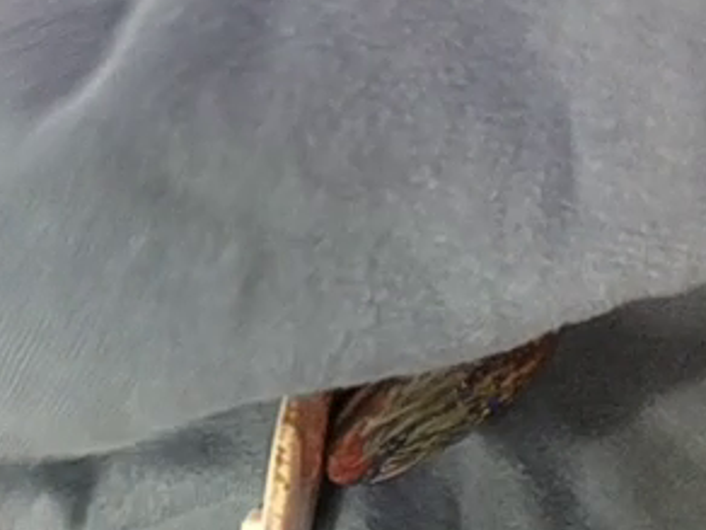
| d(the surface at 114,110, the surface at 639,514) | 12 centimetres |
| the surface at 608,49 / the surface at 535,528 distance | 9 centimetres |
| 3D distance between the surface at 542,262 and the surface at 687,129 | 2 centimetres |
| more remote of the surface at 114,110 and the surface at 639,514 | The surface at 639,514 |
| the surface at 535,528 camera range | 15 centimetres |
